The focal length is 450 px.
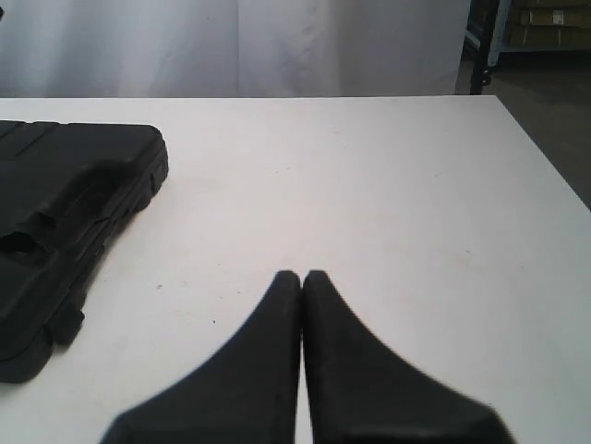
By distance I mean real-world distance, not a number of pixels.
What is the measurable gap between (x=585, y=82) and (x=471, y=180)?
248.9cm

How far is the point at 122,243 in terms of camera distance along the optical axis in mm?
407

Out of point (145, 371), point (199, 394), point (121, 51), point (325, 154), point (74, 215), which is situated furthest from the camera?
point (121, 51)

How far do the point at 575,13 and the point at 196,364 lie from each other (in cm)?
290.3

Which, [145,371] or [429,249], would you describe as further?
[429,249]

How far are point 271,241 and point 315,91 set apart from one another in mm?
470

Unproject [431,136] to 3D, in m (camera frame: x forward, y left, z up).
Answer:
(0.561, -0.169, 0.081)

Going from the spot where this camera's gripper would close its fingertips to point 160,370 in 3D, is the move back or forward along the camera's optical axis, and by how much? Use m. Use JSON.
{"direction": "forward", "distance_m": 0.183}

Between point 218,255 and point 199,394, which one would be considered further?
point 218,255

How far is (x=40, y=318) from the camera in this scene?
0.949ft

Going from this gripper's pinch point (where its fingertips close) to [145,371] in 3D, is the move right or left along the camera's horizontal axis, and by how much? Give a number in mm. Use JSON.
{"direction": "left", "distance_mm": 100}

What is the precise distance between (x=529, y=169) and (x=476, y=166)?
0.176 ft

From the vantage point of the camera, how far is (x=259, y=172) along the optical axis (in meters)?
0.50

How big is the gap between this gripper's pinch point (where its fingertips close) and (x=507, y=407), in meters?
0.22

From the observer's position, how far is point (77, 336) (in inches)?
12.82

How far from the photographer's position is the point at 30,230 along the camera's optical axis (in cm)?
34.2

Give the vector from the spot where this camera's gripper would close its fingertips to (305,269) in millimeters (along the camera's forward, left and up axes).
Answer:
(256, -7, -22)

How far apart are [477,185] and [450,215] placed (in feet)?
0.22

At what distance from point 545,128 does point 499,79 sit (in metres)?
0.59

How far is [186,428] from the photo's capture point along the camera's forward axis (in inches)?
2.03

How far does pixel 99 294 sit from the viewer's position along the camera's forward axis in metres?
0.36

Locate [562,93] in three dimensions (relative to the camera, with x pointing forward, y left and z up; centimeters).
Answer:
(234.0, -136.6, 55.2)

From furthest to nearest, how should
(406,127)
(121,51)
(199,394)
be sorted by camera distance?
(121,51) → (406,127) → (199,394)

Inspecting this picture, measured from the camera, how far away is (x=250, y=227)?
423mm

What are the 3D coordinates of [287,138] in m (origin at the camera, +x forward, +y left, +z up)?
(0.565, 0.009, 0.080)

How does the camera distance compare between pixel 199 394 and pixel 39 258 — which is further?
pixel 39 258

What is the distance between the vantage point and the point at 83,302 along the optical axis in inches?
13.70
